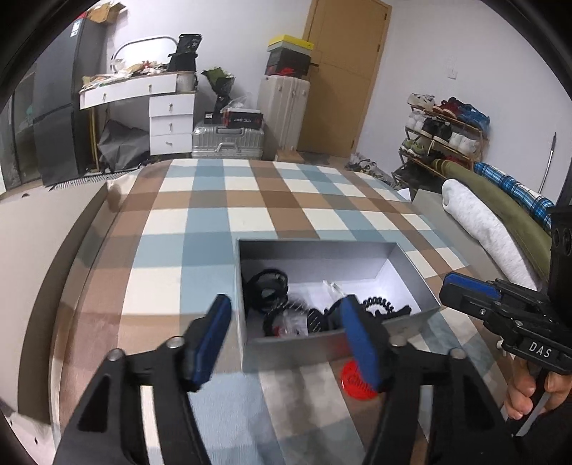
Is the white desk at (157, 104) in front of the checked cloth at (229, 222), as seen from the camera?
No.

Is the grey open box at (411, 283) in front of the shoe rack at (443, 132), as seen from the camera?
Yes.

Is point (301, 218) in front of point (130, 343), as seen from the camera?
No.

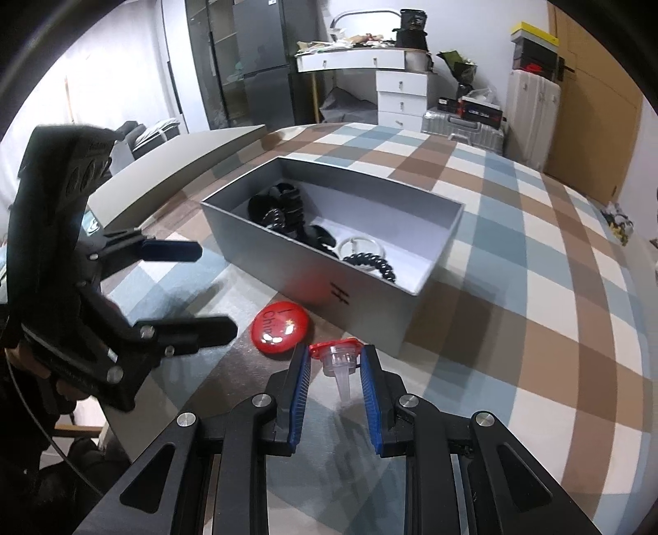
Is point (286, 382) in front of the grey box at (383, 296), as seen from the camera?
Yes.

Is point (332, 203) in front of point (289, 154), as seen from the camera?
Yes.

Is point (478, 340) in front of point (188, 221), as seen from the camera?
Yes.

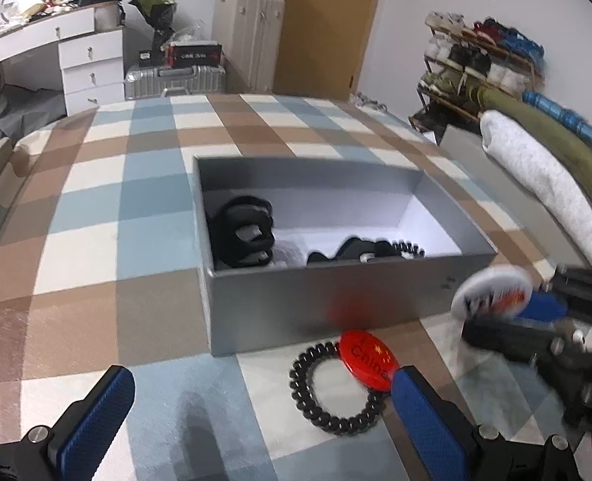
Is the checked cloth at (76, 224) in front of the red badge at (368, 354), as seen from the camera?
No.

Is point (174, 259) in front of point (141, 380), as seen from the camera?
No.

Is point (443, 385) in front of point (234, 440), as seen from the camera?
No.

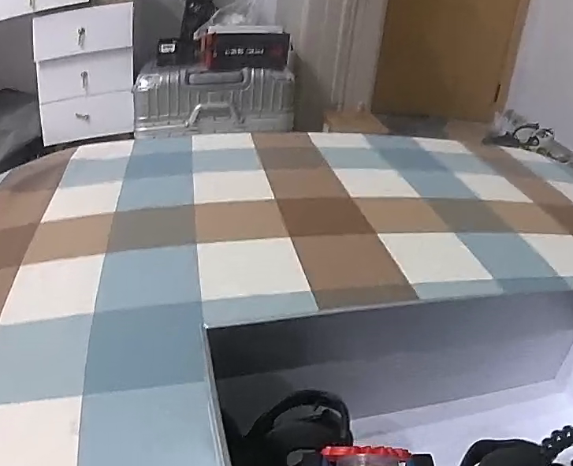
Is the gray box at (406, 333) in front of point (490, 460), as seen from the camera?
No.

Is point (504, 426) in front of point (321, 318), as seen from the camera?
No.

